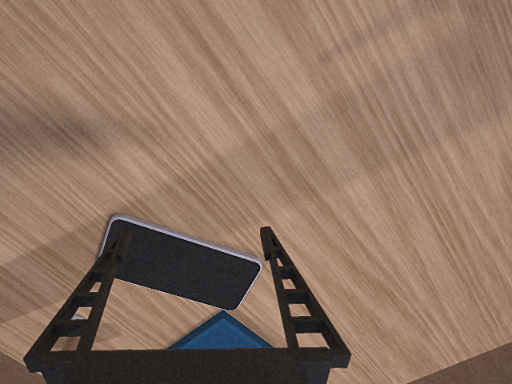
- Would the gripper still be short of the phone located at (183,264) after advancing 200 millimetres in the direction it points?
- No
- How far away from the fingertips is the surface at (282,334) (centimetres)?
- The gap from the gripper tips to the surface at (282,334) is around 28.5 centimetres.
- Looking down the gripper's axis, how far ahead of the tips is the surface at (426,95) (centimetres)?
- Ignoring sideways offset, the surface at (426,95) is ahead of the fingertips along the approach axis by 12.8 centimetres.
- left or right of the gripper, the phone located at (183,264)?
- Relative to the end effector, the phone located at (183,264) falls on the left.
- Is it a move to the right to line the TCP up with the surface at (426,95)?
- Yes
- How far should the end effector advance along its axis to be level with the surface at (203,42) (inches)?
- Along the gripper's pointing direction, the surface at (203,42) lies ahead of the fingertips by 5.1 inches.
